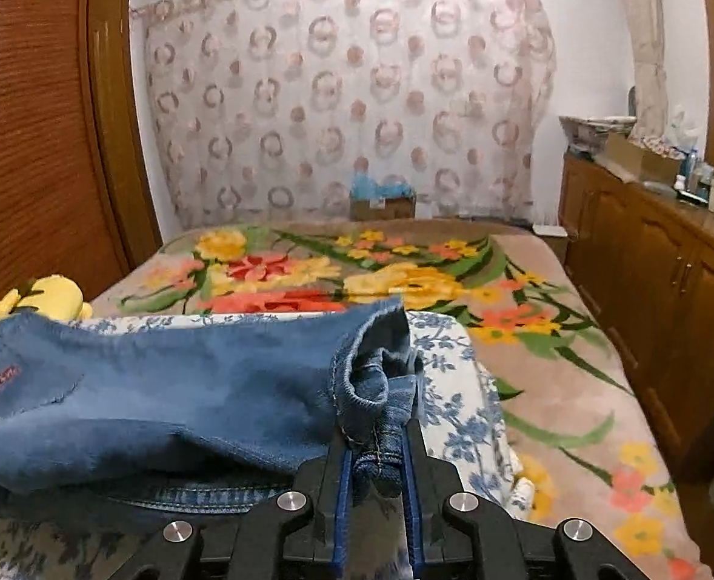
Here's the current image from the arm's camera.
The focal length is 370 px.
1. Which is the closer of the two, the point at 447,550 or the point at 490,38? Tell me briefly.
The point at 447,550 is in front.
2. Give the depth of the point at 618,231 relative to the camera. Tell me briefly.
Maybe 4 ft.
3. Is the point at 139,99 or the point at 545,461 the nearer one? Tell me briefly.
Closer: the point at 545,461
